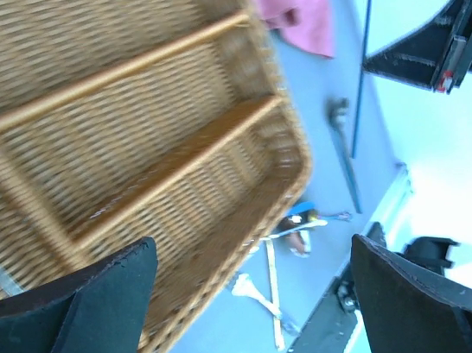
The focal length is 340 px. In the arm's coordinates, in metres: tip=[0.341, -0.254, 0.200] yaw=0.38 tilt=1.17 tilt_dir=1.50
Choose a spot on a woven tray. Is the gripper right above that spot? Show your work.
Woven tray: at (133, 117)
Spot straight below the gripper: (99, 240)
Offset right in the picture ~ 0.023 m
Offset up in the picture ~ 0.107 m
Picture right, in the arm's axes = (cos(yaw), sin(yaw)) = (cos(0.38), sin(0.38)) = (0.929, 0.371)
Picture up, in the arm's axes = (-sin(yaw), cos(yaw)) = (-0.371, 0.929)
Move = offset right * picture right + offset up * picture up = 0.023 * (0.929, 0.371) + 0.107 * (-0.371, 0.929) = (-0.018, 0.108) m
New position = tip + move = (0.341, -0.254) + (-0.018, 0.108) = (0.323, -0.146) m
Length of the move = sqrt((-0.018)**2 + 0.108**2) = 0.109 m
Lined up (within 0.02 m)? 0.109 >= 0.02, so no
